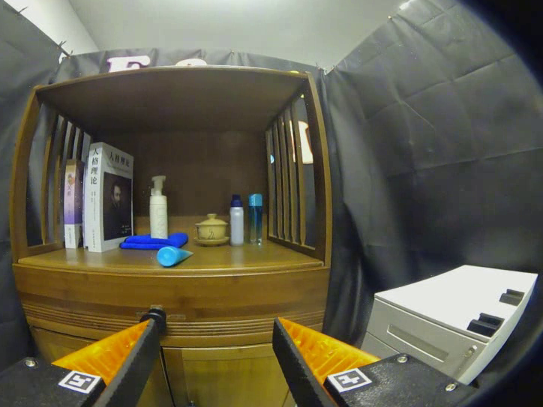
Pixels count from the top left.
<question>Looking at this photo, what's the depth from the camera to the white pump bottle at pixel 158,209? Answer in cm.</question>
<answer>55.4 centimeters</answer>
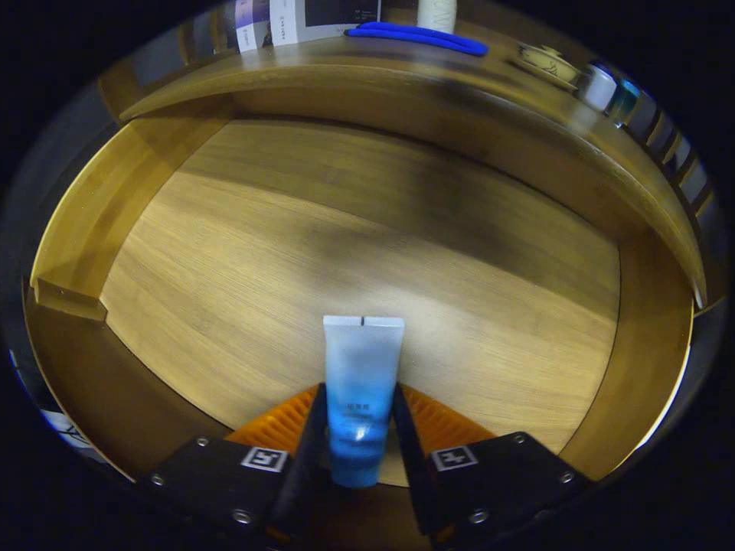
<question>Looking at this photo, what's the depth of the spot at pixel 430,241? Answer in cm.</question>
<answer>16.6 centimeters</answer>
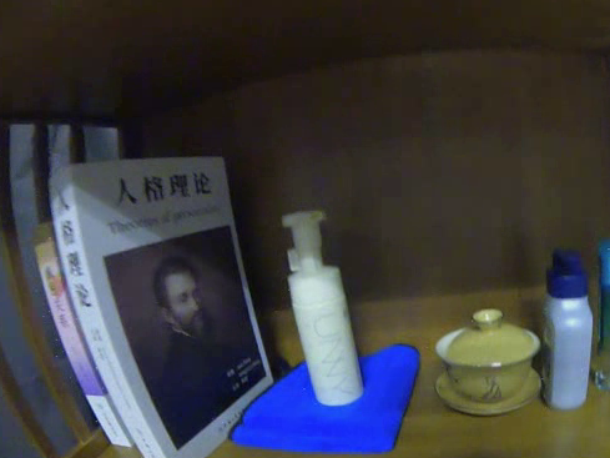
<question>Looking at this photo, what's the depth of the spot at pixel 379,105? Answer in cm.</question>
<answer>40.1 centimeters</answer>
